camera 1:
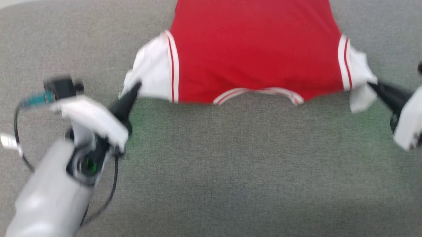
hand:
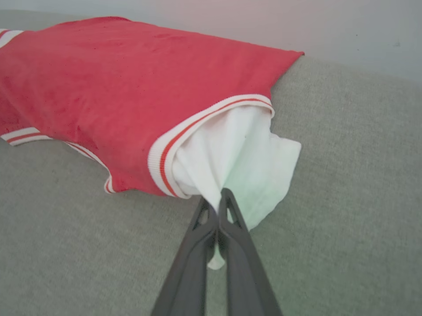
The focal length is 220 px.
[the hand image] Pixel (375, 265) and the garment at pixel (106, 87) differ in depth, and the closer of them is pixel (375, 265).
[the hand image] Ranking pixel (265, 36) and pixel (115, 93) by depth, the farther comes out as pixel (265, 36).
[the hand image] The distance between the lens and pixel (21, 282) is 18 centimetres.
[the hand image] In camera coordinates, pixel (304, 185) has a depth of 19 centimetres.
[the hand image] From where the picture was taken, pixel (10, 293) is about 18 centimetres away.
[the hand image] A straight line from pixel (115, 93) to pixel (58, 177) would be 10 centimetres long.
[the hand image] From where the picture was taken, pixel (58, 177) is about 21 centimetres away.
